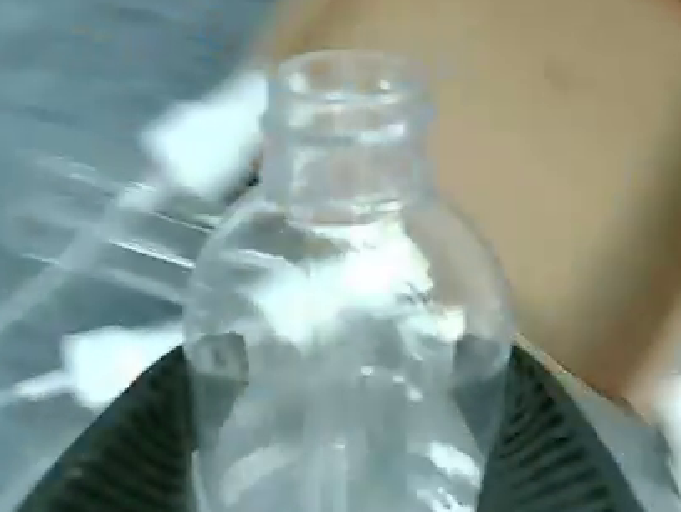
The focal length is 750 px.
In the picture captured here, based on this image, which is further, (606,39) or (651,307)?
(606,39)

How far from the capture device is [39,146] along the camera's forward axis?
10.26 inches

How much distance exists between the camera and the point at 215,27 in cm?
26.9

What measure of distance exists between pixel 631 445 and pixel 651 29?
6.00 inches

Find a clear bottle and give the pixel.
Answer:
[343, 296]

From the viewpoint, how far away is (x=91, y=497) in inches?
3.40

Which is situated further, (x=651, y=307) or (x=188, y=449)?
(x=651, y=307)

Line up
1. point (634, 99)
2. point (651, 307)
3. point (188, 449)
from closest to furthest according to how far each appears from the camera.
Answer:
point (188, 449) → point (651, 307) → point (634, 99)

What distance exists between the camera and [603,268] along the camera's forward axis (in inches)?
10.37

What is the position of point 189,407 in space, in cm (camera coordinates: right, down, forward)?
(-2.0, 2.1, 10.5)

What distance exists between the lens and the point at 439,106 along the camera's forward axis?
0.269 meters

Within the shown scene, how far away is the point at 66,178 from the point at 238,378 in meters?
0.180

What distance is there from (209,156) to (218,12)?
0.086 metres

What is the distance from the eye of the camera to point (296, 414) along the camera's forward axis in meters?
0.103

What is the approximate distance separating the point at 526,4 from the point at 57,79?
0.171 m

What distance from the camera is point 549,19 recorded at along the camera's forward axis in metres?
0.276

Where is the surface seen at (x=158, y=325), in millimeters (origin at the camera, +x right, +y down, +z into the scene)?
(-60, 23, 254)

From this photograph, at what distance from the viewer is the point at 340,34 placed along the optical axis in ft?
0.886
